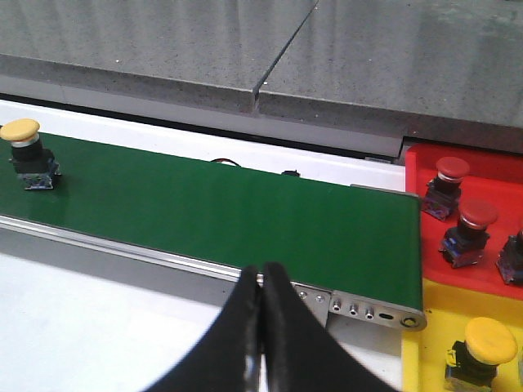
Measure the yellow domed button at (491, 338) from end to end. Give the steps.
Actual size ≈ 3.6 cm
Opposite edges: (491, 318), (491, 364)
Size in pixels = 364 − 318 = 46 px
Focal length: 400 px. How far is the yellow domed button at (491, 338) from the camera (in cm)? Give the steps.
Distance from the camera = focal length × actual size / size in pixels = 400 × 3.6 / 46 = 31.3 cm
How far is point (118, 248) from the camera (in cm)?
40.8
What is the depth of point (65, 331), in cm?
40.6
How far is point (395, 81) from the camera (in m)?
0.618
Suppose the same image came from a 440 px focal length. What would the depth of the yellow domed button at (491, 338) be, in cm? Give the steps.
Distance from the camera = focal length × actual size / size in pixels = 440 × 3.6 / 46 = 34.4 cm
